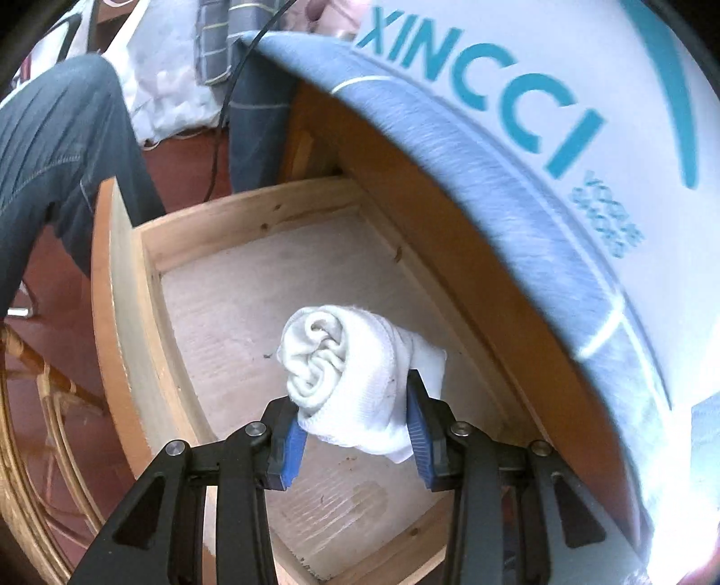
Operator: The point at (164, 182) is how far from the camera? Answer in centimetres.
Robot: 64.8 cm
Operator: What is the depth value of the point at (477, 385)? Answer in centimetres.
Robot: 29.9 cm
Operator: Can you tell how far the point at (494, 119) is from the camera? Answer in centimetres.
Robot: 11.1 cm
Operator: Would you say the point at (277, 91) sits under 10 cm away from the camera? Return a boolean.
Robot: False
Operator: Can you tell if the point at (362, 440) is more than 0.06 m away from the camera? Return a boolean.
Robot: True
